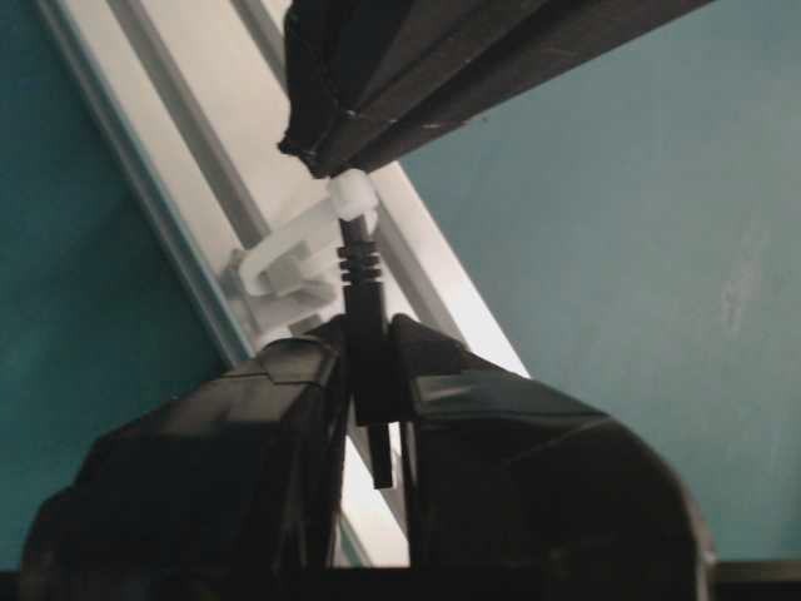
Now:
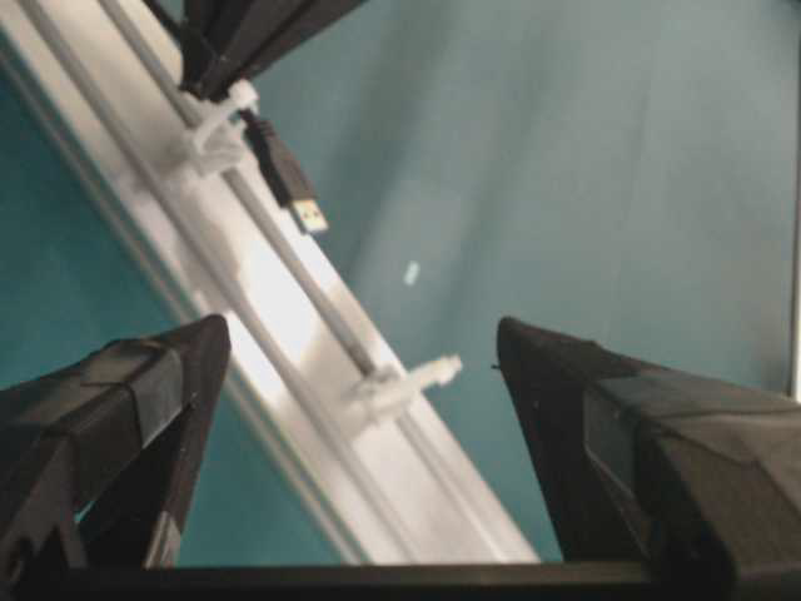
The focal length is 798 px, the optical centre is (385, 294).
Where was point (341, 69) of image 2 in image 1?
[784, 387]
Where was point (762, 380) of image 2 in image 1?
out of view
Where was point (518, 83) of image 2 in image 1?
out of view
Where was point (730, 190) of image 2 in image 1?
out of view
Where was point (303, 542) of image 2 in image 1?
out of view
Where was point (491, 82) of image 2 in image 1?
out of view
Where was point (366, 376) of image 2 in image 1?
out of view
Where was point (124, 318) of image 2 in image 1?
out of view
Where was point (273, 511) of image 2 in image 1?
out of view
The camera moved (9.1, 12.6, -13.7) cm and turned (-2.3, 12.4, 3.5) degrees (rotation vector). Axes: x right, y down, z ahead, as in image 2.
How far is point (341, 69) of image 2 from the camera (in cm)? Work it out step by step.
Match in image 1: (784, 387)
Lens distortion: small
Corrected for the turn = (784, 387) rotated by (2.3, -12.4, -3.5) degrees = (589, 331)
Parallax in y = 331 - 69 = 262 px
Pixels from centre = 331 - 294 = 37 px
Depth = (focal length * move down - pixels from centre * move ahead) / parallax = (798 * 12.6 - 37 * (-13.7)) / 262 = (10054.8 - (-506.9)) / 262 = 10561.7 / 262 = 40.3 cm
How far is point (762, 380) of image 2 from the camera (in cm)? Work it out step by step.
Match in image 1: out of view, so can't triangulate
Estimated depth: about 46.8 cm
